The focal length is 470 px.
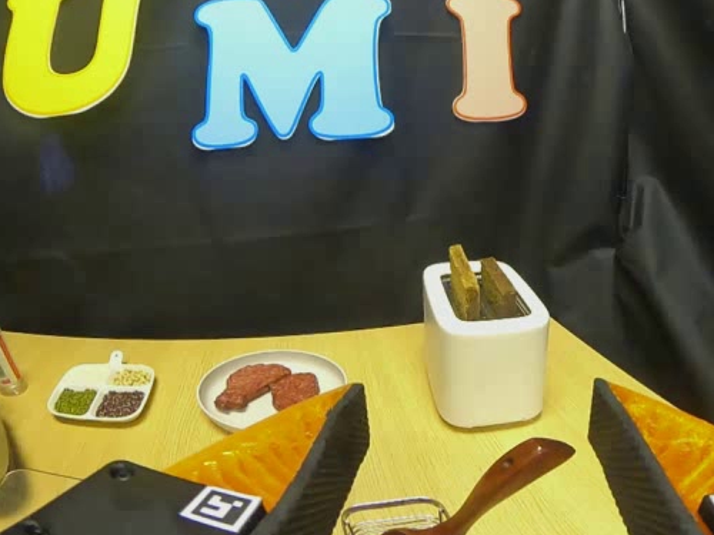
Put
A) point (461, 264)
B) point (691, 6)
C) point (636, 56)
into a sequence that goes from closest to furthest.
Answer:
point (461, 264) < point (691, 6) < point (636, 56)

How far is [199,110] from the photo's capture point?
76.5 cm

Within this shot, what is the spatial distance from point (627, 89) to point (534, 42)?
251mm

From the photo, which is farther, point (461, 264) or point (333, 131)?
point (333, 131)

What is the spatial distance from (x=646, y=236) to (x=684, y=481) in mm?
925

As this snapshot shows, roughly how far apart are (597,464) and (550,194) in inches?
28.94

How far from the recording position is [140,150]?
76.1 centimetres

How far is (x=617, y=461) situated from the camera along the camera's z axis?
4.12 inches

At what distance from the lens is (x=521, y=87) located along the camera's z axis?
2.889ft

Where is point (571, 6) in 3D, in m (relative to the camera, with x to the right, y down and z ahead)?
(0.472, -0.691, 0.818)

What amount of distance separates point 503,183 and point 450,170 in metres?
0.13

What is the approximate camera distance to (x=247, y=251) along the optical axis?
2.837 feet

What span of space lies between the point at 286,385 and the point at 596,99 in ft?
2.98

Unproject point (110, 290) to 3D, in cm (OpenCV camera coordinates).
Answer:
(-49.9, 7.0, 81.9)

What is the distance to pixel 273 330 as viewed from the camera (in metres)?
0.92

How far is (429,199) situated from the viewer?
2.997ft

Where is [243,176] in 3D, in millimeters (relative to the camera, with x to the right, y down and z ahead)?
(-217, -182, 822)

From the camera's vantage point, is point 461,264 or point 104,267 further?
point 104,267

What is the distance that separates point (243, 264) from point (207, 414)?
0.40 meters

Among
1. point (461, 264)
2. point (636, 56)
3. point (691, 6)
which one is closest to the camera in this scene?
point (461, 264)

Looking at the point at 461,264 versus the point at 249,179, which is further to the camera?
the point at 249,179

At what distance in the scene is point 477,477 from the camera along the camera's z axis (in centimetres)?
42.8

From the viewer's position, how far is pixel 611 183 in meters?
0.90
